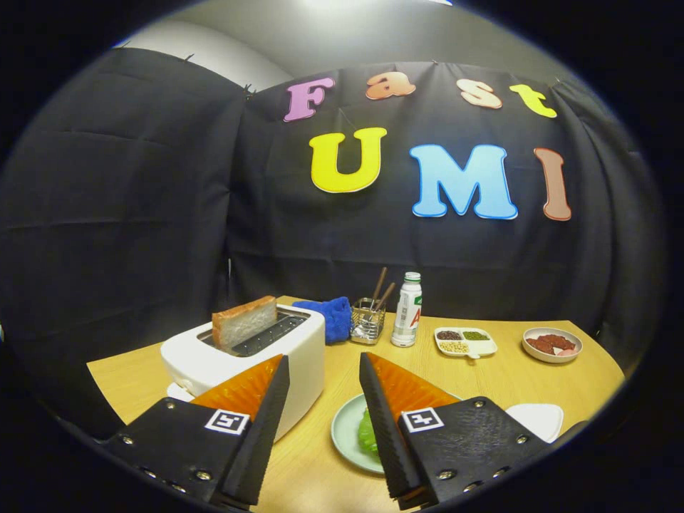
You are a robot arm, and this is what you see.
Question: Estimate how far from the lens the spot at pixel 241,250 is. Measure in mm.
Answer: 1013 mm

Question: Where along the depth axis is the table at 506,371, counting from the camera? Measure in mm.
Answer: 346 mm

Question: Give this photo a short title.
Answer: Gripper facing a breakfast table

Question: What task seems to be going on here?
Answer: The gripper seems to be set up for preparing food, perhaps taking bread from the toaster.

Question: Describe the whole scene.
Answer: A two-fingered gripper with orange pads points at a wooden table set with a white toaster holding bread, a blue cloth, a wire basket, a bottle and several dishes of food. Black fabric hangs behind the table, with colourful letters on it spelling "Fast UMI".

